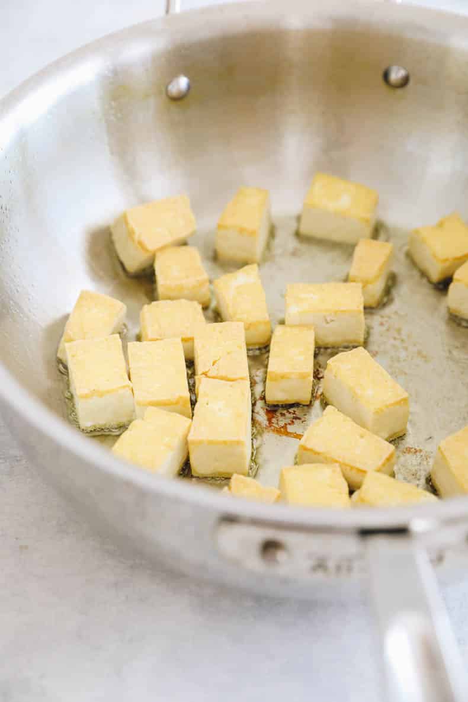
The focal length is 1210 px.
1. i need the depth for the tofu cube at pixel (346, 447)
Roughly 37.1cm
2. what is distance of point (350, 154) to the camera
Roughly 47.6cm
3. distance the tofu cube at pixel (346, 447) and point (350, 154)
Roughly 15.1cm
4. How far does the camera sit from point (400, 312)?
Roughly 43.8cm
